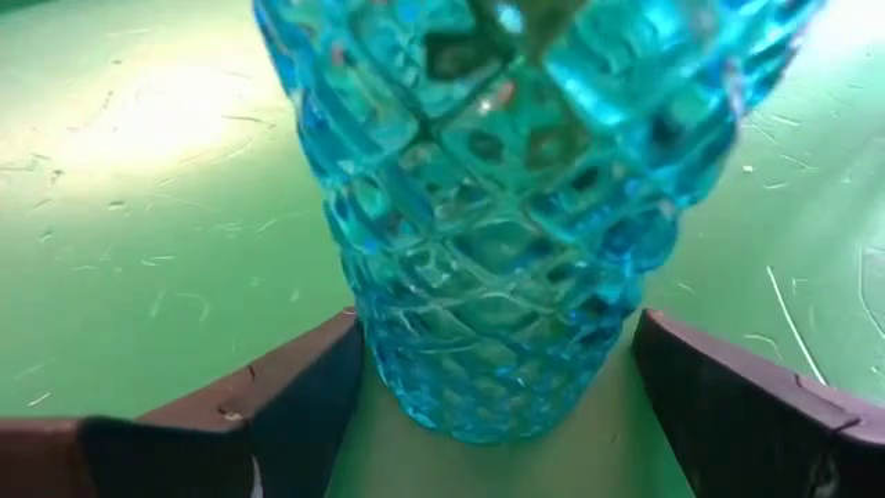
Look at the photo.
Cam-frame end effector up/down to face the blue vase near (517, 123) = up
